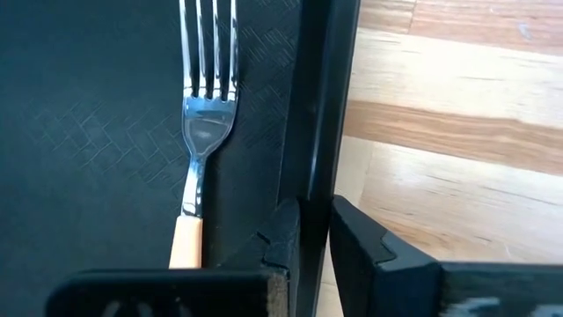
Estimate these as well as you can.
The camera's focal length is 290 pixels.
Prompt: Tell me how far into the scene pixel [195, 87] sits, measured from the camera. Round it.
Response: 5 in

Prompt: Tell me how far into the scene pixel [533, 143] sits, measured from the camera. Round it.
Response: 4 in

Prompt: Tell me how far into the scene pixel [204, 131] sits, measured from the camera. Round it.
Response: 5 in

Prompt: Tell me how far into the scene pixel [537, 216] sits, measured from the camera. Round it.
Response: 4 in

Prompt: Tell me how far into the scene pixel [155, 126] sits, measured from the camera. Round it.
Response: 5 in

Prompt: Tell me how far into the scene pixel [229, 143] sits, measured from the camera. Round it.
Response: 5 in

